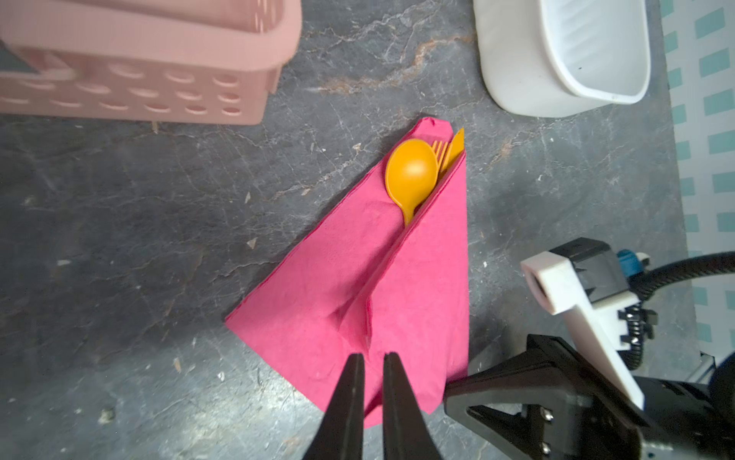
Of the spot at (421, 431) and the spot at (537, 31), the more remote from the camera is the spot at (537, 31).
The segment joining the utensils at (421, 167) and the spot at (421, 431) has a length of 0.146 m.
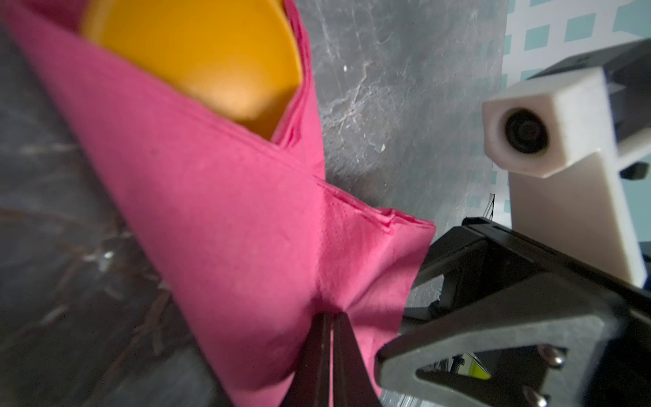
Of the orange-yellow spoon bowl at (198, 59) and the spot at (421, 165), the more remote from the camera is the spot at (421, 165).
The segment joining the spot at (405, 155) and the spot at (537, 142) has a length of 0.070 m.
